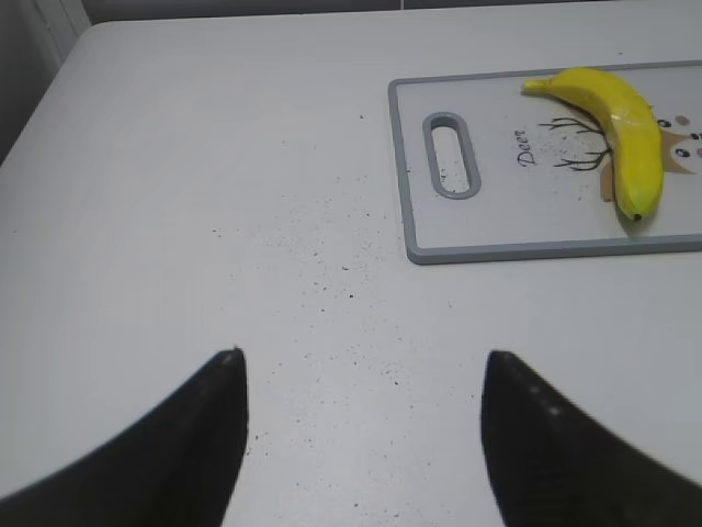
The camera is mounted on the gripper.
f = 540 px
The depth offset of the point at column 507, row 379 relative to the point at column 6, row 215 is -35 cm.
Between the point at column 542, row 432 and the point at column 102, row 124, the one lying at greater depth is the point at column 102, row 124.
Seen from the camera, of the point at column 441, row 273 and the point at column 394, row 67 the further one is the point at column 394, row 67.
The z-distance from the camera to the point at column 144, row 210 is 45 cm.
